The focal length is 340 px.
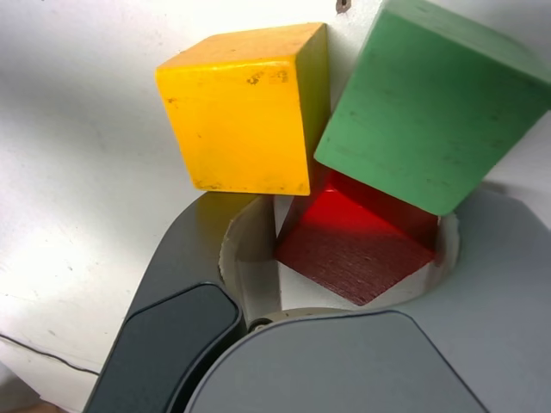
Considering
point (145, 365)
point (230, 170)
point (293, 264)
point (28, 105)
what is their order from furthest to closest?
point (28, 105) > point (293, 264) > point (230, 170) > point (145, 365)

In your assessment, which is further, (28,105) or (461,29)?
(28,105)

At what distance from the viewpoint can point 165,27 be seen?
122 millimetres

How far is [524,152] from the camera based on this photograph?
0.368 ft

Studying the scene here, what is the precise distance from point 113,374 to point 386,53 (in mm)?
80

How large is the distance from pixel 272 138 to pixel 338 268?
54 mm

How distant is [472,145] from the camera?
0.072m

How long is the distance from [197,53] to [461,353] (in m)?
0.090

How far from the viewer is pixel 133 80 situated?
141mm

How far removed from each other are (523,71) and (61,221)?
255 millimetres

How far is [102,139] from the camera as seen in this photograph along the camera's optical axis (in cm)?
16.8

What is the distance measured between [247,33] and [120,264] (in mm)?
193

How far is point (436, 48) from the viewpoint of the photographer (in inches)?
2.50

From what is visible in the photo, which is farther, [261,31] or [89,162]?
[89,162]

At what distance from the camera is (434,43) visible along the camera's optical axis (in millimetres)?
63

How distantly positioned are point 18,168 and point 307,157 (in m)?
0.202

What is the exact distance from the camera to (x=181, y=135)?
0.308 ft

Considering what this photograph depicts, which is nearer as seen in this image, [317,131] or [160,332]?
[160,332]

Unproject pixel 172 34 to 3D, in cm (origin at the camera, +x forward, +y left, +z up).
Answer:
(12.3, 3.7, 6.4)

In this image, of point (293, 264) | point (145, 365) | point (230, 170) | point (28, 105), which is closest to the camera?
point (145, 365)

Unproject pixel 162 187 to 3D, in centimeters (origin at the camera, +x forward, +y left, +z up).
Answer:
(17.6, 5.8, 1.0)

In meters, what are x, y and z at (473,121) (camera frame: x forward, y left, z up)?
(0.069, -0.041, 0.018)

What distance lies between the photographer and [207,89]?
8.3cm
